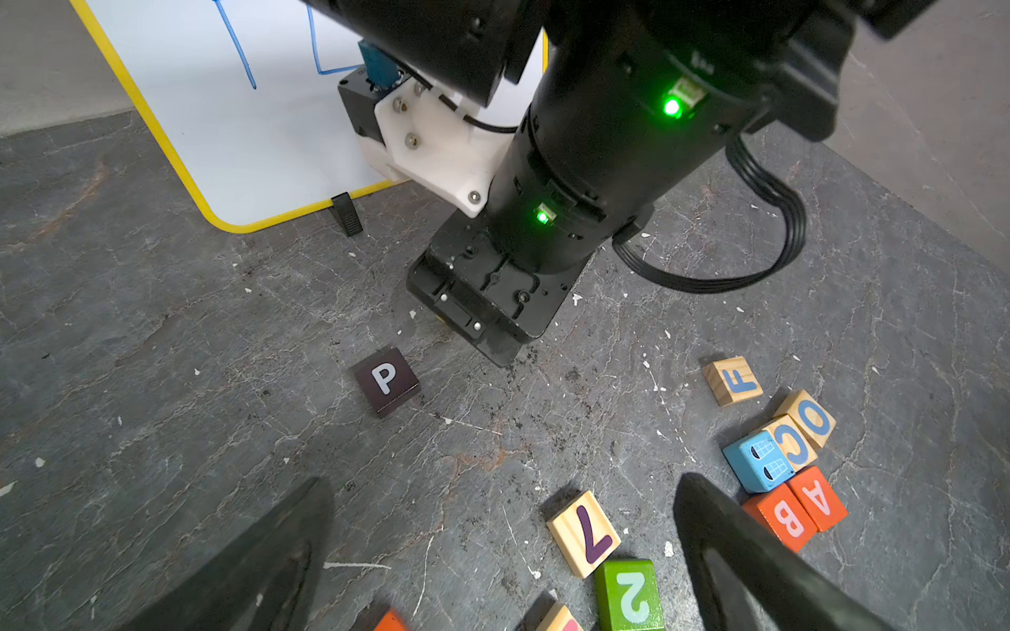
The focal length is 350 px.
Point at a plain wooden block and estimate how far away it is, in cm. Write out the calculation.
Position in the image: (731, 379)
Edge pixels: (712, 391), (751, 371)
Apparent size = √((751 - 712)² + (391 - 371)²) = 44 px
Physical size ≈ 3.4 cm
Distance from the camera = focal length × physical size / apparent size = 350 × 3.4 / 44 = 27.0 cm
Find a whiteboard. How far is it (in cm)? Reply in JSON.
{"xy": [233, 69], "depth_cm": 20.9}
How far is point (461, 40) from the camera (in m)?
0.085
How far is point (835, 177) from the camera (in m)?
0.465
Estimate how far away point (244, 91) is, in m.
0.217
